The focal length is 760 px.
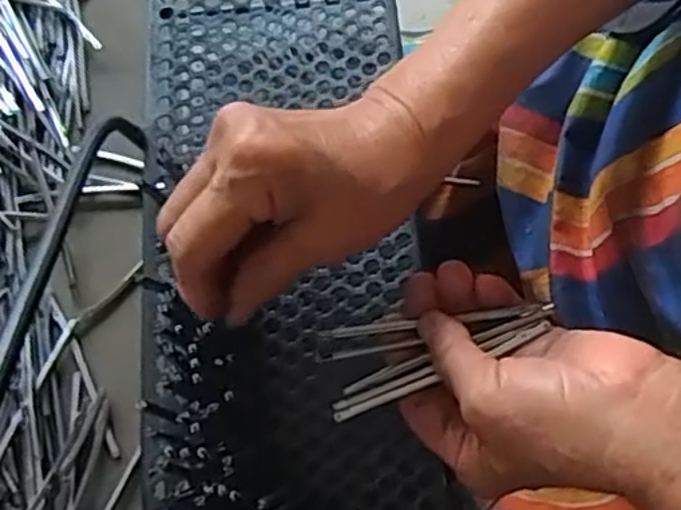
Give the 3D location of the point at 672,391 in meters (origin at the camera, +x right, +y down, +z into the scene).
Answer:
(0.127, 0.053, 0.282)

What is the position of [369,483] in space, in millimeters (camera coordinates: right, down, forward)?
(15, 107, 370)

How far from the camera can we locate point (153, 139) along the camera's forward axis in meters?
0.43

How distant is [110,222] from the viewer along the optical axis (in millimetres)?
507

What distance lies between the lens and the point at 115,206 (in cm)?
51.0

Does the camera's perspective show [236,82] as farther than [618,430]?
Yes

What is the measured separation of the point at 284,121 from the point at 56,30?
1.007 ft

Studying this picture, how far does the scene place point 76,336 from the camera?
0.49 meters

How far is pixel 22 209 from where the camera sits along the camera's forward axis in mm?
511

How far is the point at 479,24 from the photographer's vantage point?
0.32 metres

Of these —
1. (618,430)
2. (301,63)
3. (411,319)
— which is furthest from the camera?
(301,63)

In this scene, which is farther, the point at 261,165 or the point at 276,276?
the point at 276,276

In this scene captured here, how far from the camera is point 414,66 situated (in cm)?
33.4

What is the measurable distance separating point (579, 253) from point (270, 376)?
0.19 metres

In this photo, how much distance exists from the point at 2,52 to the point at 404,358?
1.166ft

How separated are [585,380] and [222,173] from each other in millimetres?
160

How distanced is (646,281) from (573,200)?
0.11m

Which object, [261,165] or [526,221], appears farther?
[526,221]

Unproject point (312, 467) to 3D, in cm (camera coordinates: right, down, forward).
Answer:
(-1.2, 10.1, 38.0)

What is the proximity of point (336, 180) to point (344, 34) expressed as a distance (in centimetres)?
17.4

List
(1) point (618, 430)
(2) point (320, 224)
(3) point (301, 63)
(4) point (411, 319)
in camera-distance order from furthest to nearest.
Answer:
(3) point (301, 63) > (4) point (411, 319) > (2) point (320, 224) > (1) point (618, 430)

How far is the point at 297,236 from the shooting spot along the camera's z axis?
12.24 inches

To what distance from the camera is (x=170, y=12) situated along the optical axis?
46.1 centimetres
